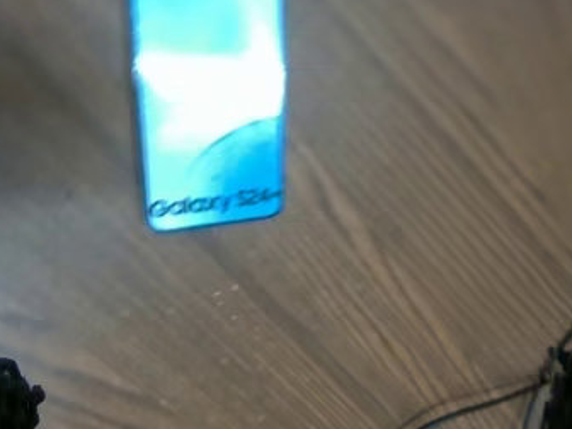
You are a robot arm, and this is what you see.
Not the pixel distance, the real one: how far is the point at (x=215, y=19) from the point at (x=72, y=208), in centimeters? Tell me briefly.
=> Somewhere around 11.7 cm.
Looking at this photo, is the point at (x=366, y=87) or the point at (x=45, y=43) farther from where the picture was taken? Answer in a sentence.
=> It would be the point at (x=366, y=87).
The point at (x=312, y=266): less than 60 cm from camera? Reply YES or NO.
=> YES
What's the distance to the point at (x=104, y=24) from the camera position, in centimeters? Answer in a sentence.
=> The point at (x=104, y=24) sits about 25.5 cm away.
